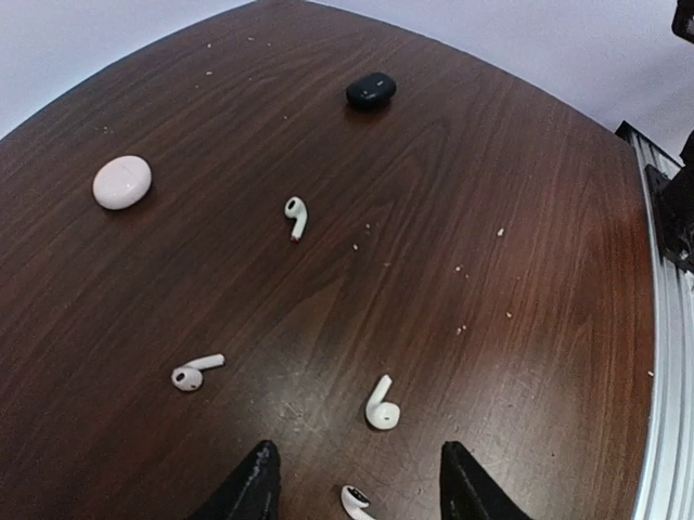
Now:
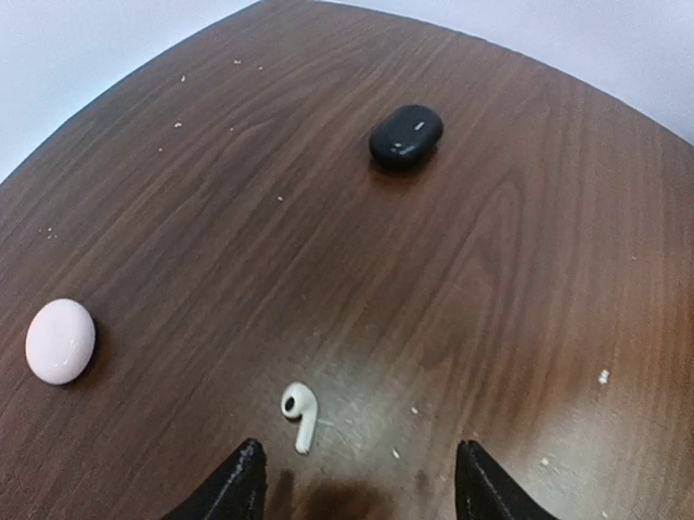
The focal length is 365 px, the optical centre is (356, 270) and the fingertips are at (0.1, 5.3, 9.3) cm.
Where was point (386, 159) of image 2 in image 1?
[356, 100]
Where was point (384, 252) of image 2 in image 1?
[351, 149]
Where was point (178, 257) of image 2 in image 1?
[214, 143]
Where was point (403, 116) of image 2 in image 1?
[370, 77]
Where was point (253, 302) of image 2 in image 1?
[266, 166]
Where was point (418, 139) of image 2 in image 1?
[378, 90]
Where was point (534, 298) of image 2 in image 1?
[449, 182]
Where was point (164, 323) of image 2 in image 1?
[204, 175]
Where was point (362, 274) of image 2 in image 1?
[337, 157]
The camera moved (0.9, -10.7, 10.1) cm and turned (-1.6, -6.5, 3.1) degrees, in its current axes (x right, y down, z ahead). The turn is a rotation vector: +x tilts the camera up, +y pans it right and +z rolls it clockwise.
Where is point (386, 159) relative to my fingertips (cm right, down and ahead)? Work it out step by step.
In image 1: (356, 100)
Lens distortion: too large to triangulate
Estimated depth ≈ 23.0 cm
Right of the camera ≈ 2.0 cm
Down from the camera ≈ -7.2 cm
Offset = (right, down, depth) − fingertips = (2.0, -7.2, 23.0) − (0.1, 5.3, 9.3) = (1.9, -12.5, 13.7) cm
Is that point where the fingertips would close? no
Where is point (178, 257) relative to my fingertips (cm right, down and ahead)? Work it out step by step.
In image 1: (214, 143)
Lens distortion: too large to triangulate
Estimated depth ≈ 20.1 cm
Right of the camera ≈ -10.7 cm
Down from the camera ≈ -0.8 cm
Offset = (right, down, depth) − fingertips = (-10.7, -0.8, 20.1) − (0.1, 5.3, 9.3) = (-10.8, -6.1, 10.8) cm
Is that point where the fingertips would close? no
